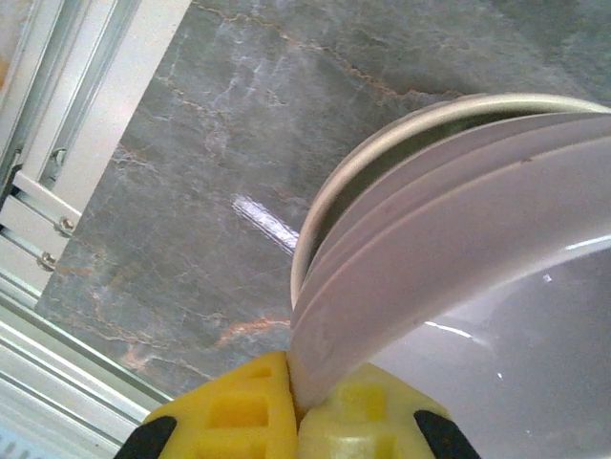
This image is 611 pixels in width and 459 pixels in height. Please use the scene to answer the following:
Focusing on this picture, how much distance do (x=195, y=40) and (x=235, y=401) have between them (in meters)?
0.137

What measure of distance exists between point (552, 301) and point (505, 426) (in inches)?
1.82

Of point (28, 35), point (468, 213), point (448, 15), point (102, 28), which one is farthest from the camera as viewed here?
point (28, 35)

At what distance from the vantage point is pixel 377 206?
8.1 cm

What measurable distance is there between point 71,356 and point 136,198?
130 mm

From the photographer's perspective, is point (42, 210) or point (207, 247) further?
point (42, 210)

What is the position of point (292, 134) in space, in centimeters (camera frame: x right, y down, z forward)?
(-0.3, -4.1, 16.0)

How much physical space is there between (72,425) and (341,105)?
0.274 m

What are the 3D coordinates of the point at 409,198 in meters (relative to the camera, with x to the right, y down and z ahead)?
(0.021, -0.006, 0.073)

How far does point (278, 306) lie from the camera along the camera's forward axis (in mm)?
197

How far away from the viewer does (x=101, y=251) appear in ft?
0.645

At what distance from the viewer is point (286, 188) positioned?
0.170 metres

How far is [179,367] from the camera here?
223 mm

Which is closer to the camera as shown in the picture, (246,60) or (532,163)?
(532,163)

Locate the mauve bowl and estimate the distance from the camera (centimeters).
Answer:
(449, 277), 5.7 centimeters

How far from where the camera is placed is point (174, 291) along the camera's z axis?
20.1cm

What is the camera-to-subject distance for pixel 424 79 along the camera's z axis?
0.475ft

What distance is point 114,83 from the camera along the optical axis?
0.176 m
